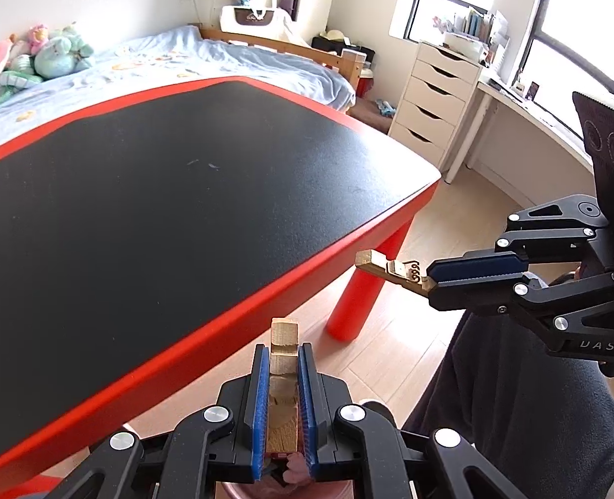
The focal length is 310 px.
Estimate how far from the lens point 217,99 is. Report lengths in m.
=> 0.472 m
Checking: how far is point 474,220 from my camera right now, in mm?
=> 1332 mm
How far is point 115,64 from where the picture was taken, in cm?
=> 93.0 cm
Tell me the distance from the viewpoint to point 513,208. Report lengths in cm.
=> 161.0 cm
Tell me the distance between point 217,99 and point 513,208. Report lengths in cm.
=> 185.3 cm
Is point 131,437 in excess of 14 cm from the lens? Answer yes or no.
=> No
